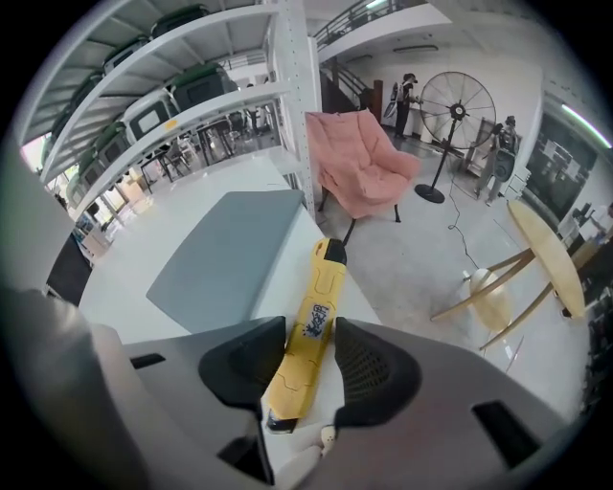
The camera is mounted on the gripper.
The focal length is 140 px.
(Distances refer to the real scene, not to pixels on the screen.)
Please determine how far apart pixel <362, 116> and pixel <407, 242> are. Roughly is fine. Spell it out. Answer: one thousand two hundred thirty-nine millimetres
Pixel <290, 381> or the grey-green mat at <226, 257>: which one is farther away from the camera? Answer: the grey-green mat at <226, 257>
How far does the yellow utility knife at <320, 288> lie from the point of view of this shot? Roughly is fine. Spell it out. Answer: one hundred eleven millimetres
